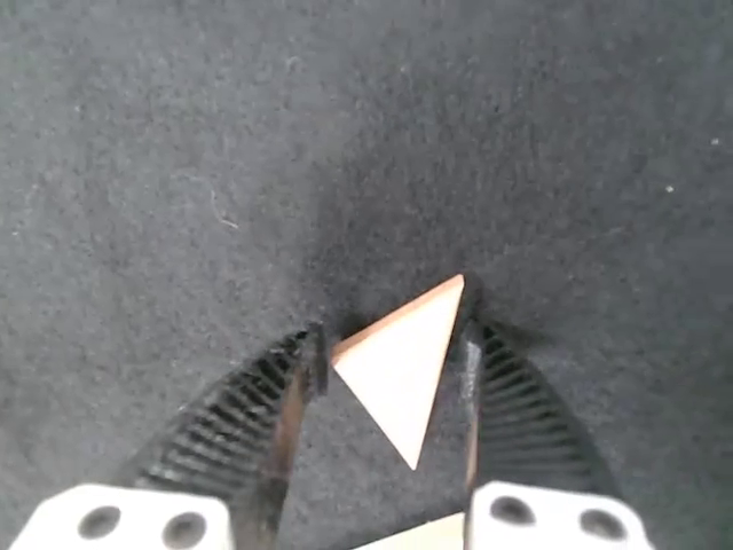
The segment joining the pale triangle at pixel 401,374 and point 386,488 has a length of 4 centimeters.
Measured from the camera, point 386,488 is 14 centimeters away.
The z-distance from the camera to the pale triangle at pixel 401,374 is 12 centimeters.
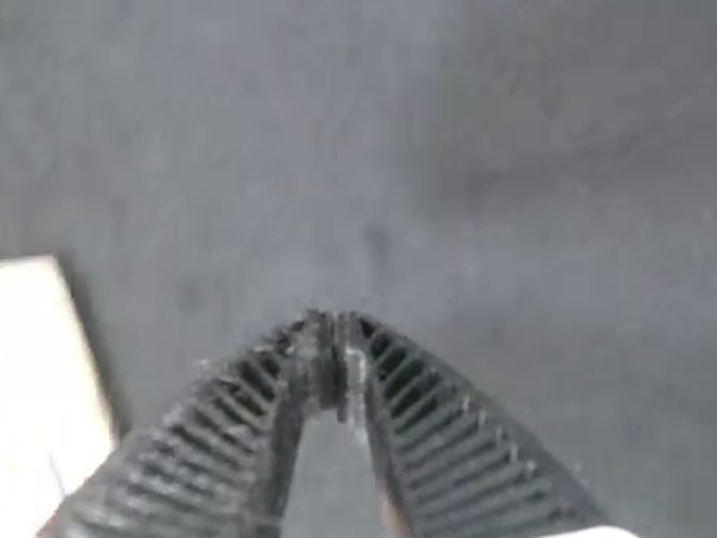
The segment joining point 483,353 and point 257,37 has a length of 9 centimeters.
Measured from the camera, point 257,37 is 14 centimeters away.
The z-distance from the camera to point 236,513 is 9 centimeters.
